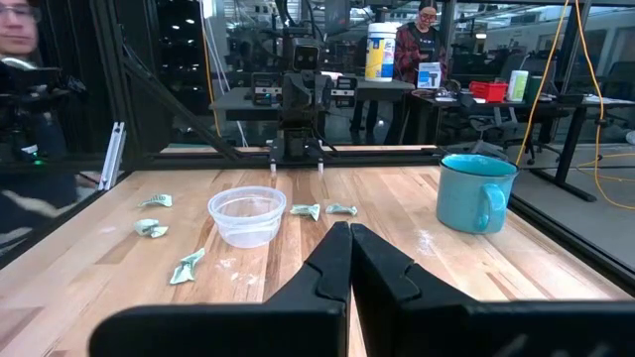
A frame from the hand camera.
Operator: Measured horizontally, which side edge of the photo is a longer distance from the teal mug: left or right?
Robot: Left
Operator: Which half of a non-mirrored copy of this photo contains the teal mug, right or left?
Robot: Right
